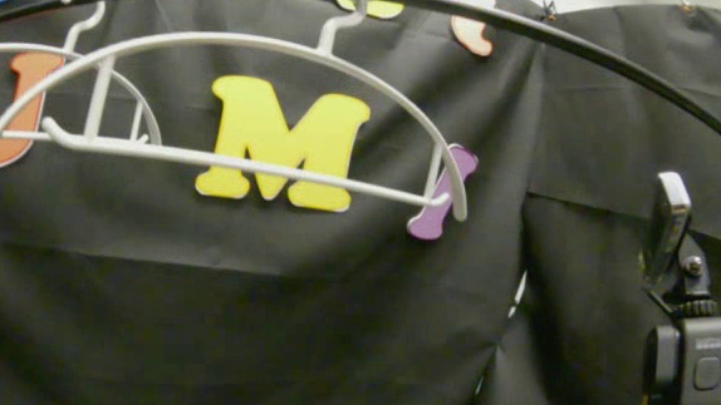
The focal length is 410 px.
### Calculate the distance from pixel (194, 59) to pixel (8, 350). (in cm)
approx. 81.5 centimeters

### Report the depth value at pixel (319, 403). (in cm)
approx. 88.1 centimeters

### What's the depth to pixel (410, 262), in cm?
approx. 92.1 centimeters

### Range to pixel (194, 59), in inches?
approx. 27.7 inches

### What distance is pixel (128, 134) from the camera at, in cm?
approx. 68.0 centimeters

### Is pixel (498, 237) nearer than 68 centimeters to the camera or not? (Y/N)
N

